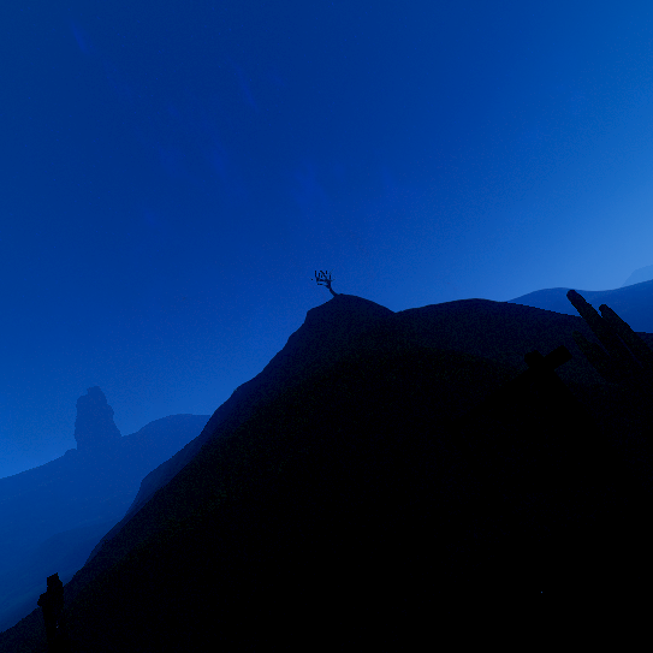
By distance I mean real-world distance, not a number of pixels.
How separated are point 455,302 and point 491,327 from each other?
4128 millimetres

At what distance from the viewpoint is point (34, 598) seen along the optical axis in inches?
2619

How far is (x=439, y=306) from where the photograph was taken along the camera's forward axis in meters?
32.6

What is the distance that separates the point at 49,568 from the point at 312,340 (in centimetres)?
8431

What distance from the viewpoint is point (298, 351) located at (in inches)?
1522

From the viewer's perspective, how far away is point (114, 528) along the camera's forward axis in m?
43.1

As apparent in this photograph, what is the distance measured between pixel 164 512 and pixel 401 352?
1516cm

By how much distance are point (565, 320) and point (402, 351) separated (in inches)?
790

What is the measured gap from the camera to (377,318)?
35.4m

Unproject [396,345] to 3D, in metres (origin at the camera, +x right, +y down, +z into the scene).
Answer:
(3.71, 1.05, 20.36)

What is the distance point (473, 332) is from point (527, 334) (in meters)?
3.79

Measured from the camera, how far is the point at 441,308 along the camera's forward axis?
32.2 m

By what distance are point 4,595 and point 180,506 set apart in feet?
299

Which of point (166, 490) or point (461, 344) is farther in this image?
point (461, 344)

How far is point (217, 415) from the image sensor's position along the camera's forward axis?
51450 mm

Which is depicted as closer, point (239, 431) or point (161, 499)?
point (239, 431)

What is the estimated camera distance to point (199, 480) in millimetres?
18057

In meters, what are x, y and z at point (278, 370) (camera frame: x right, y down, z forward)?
(-5.02, 4.70, 40.30)

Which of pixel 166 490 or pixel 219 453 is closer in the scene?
pixel 219 453

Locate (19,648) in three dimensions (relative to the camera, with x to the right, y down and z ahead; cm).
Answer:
(-1485, 1564, 1881)

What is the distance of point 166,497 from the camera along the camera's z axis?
69.7 ft

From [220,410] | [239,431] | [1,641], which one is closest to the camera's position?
[239,431]

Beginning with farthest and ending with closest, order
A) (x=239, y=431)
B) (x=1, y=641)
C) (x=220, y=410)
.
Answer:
(x=220, y=410), (x=1, y=641), (x=239, y=431)
